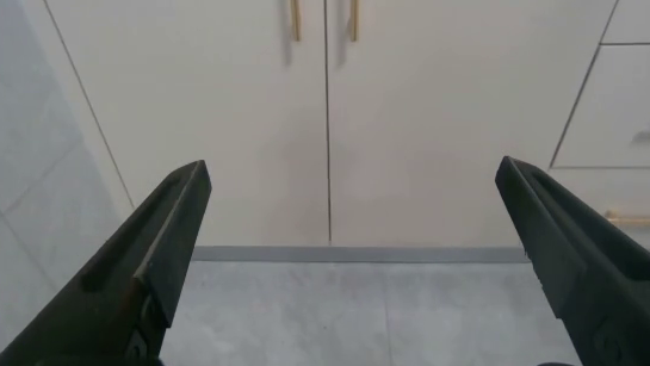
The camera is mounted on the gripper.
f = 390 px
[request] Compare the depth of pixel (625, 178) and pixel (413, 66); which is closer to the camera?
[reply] pixel (413, 66)
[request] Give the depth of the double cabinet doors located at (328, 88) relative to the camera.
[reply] around 0.630 meters
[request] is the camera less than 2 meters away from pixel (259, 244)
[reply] yep
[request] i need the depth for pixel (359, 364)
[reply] around 0.752 meters
